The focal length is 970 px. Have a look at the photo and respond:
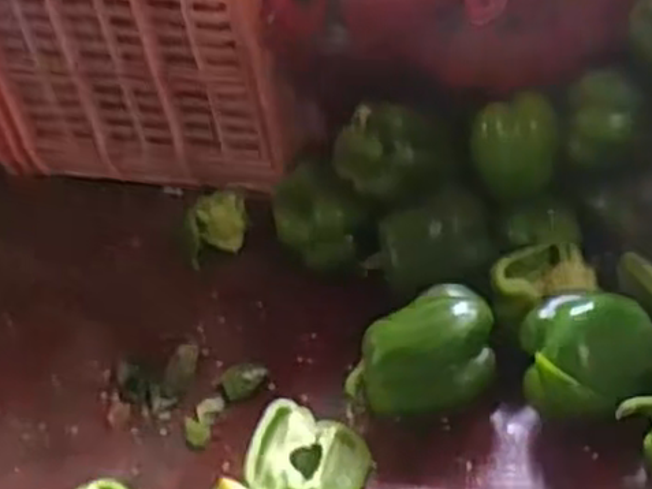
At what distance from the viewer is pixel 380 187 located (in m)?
0.755

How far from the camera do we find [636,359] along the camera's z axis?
58.7cm

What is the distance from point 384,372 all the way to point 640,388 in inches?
6.44

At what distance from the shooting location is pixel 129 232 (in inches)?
35.09

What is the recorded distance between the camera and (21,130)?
94.9 cm

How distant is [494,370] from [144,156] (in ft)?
1.362

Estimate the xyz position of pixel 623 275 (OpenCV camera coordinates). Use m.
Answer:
(0.213, 0.022, 0.675)

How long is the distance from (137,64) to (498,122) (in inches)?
12.74

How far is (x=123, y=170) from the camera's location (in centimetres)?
92.3

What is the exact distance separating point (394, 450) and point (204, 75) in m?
0.371

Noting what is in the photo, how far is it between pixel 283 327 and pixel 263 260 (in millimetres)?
89

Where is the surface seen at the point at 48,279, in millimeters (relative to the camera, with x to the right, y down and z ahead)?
(-236, 31, 863)

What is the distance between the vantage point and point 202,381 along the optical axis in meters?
0.717

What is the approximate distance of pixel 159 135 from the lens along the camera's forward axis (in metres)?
0.896

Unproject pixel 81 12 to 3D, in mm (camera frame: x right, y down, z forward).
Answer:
(-200, -191, 844)

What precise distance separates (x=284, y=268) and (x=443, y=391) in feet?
0.762

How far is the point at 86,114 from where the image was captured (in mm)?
911

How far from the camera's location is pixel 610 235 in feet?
2.503
